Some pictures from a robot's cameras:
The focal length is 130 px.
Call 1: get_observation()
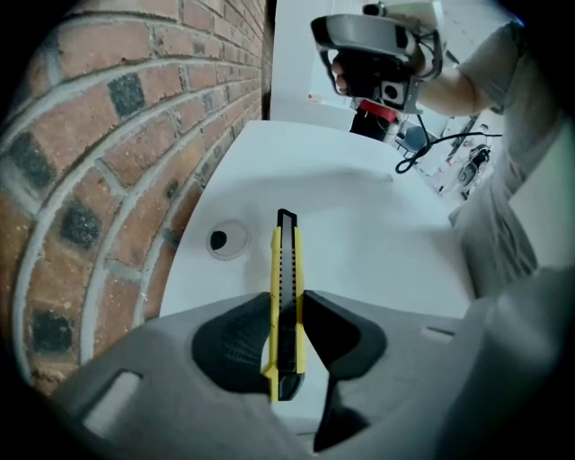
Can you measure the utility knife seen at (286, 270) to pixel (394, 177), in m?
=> 0.389 meters
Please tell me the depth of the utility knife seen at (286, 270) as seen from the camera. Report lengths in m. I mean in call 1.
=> 0.107 meters
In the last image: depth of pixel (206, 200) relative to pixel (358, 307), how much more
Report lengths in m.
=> 0.143 meters
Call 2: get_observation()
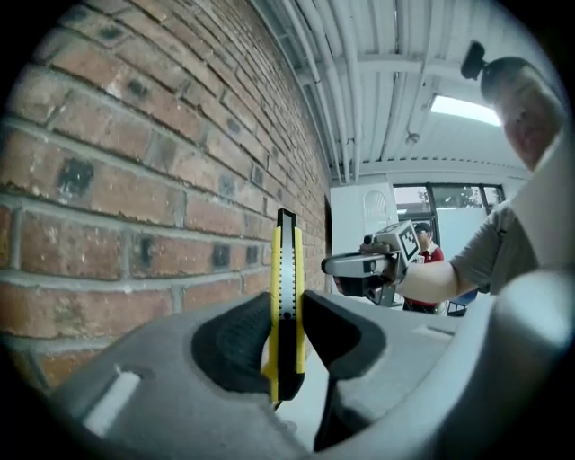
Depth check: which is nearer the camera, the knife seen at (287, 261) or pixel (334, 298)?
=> pixel (334, 298)
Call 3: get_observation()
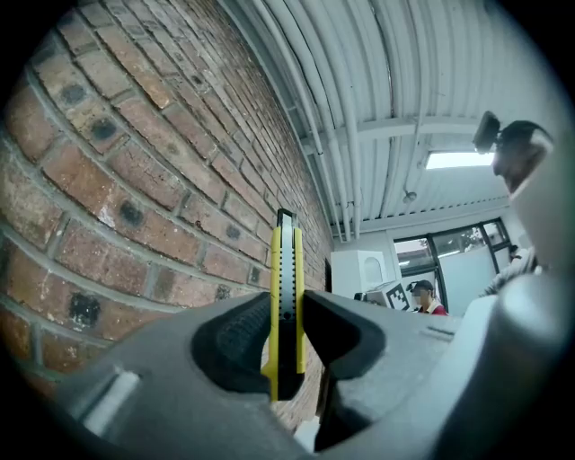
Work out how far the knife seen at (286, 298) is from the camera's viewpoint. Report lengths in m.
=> 0.100 meters
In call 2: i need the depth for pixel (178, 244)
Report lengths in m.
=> 0.140 meters
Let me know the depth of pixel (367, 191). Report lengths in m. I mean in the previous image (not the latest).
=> 1.121 meters
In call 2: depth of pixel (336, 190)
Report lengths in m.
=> 1.248 meters
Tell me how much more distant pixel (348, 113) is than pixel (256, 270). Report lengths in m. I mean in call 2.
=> 1.002 meters
